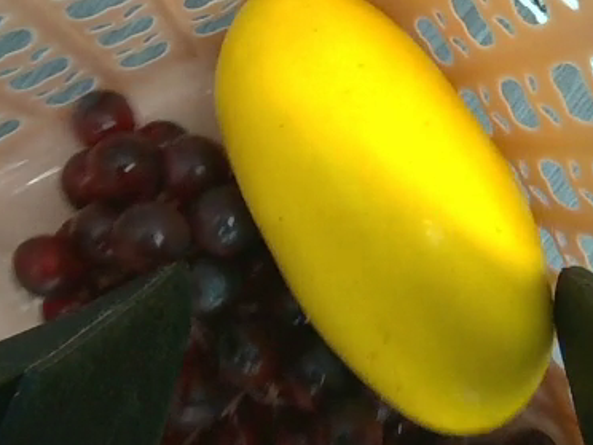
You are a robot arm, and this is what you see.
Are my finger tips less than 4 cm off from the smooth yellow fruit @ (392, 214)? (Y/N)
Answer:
Y
